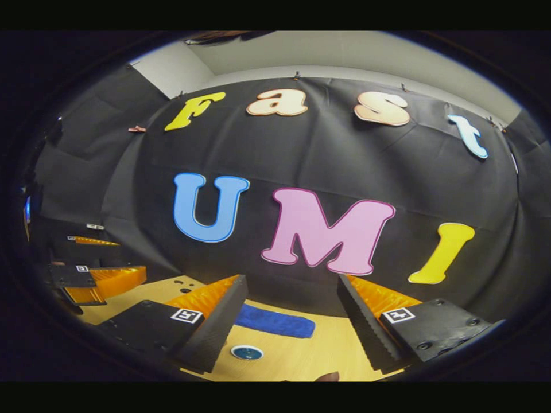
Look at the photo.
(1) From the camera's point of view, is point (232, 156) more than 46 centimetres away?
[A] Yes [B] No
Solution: [A] Yes
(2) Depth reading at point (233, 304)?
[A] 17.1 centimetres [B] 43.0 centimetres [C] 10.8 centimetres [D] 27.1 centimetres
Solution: [C] 10.8 centimetres
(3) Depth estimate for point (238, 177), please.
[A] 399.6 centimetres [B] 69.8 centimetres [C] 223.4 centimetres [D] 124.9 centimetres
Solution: [B] 69.8 centimetres
